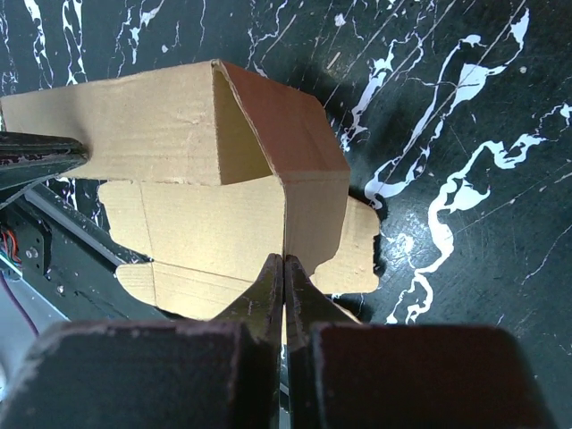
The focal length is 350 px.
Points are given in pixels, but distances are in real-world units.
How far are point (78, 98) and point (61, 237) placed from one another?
27.9cm

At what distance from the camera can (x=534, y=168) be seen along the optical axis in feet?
0.586

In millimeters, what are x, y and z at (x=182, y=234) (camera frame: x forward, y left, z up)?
(302, 92, -14)

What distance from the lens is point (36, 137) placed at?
16.9 centimetres

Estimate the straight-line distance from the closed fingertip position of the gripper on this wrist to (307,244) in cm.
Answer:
1.6

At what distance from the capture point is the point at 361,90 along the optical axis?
0.674 feet

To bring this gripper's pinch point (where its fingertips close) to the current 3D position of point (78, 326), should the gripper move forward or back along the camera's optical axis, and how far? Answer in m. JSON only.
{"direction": "back", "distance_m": 0.115}

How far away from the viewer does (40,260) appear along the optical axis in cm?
42.2

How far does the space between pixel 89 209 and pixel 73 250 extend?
0.070 meters

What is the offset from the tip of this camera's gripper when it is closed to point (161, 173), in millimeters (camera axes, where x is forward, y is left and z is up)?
(12, 57, 40)

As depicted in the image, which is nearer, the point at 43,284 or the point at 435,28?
the point at 435,28

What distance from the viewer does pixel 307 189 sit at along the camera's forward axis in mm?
148

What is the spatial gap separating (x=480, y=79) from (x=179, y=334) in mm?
198

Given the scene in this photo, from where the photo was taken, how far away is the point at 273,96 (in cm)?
16.0

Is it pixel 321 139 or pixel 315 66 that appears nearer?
pixel 321 139

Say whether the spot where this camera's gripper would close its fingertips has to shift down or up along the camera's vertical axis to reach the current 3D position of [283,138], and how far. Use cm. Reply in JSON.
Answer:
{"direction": "up", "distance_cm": 5.3}

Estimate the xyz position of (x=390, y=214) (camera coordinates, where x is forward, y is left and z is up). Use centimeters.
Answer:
(22.0, -6.3, 0.2)

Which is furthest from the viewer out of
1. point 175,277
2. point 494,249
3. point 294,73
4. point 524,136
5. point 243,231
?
point 175,277

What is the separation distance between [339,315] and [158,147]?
0.386 ft

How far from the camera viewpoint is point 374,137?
210 millimetres

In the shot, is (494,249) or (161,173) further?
(494,249)

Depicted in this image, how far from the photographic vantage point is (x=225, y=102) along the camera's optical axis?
142 mm

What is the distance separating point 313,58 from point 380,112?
0.174 feet

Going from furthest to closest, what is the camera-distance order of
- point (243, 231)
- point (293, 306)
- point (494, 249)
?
1. point (243, 231)
2. point (494, 249)
3. point (293, 306)

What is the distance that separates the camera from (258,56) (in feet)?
0.748

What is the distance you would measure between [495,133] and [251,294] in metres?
0.160

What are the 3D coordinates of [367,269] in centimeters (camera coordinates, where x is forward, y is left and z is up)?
(23.4, -5.2, -3.4)
